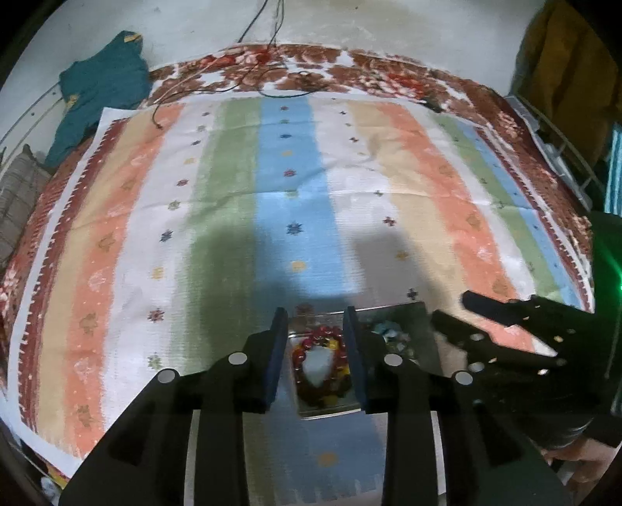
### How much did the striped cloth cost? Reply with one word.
Unknown

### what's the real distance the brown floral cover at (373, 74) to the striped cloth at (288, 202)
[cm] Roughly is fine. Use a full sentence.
The estimated distance from the striped cloth at (288, 202) to the brown floral cover at (373, 74) is 68 centimeters.

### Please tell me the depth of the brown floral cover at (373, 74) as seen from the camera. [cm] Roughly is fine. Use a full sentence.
Along the camera's viewing axis, the brown floral cover at (373, 74) is 65 centimeters out.

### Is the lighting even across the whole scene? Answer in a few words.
No, there are shadows.

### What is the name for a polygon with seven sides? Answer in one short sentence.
A polygon with seven sides is called a heptagon.

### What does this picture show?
Black gripper jaws are in front of a clear container holding a string of red beads, on a striped cloth spread over a brown and white floral cover.

